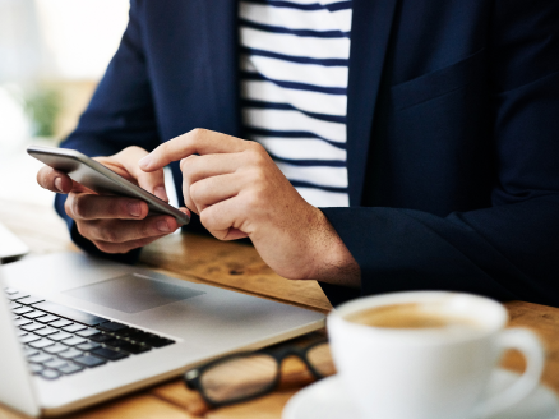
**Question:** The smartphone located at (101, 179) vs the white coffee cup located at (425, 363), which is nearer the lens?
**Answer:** The white coffee cup.

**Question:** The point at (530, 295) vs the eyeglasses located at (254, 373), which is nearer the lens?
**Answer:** The eyeglasses located at (254, 373).

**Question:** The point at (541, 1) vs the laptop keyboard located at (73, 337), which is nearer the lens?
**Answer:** The laptop keyboard located at (73, 337).

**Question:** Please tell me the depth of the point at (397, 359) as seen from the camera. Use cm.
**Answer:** About 55.2 cm.

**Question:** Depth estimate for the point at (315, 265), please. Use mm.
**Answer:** About 829 mm.

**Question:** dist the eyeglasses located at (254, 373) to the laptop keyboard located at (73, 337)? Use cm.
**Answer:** About 14.4 cm.

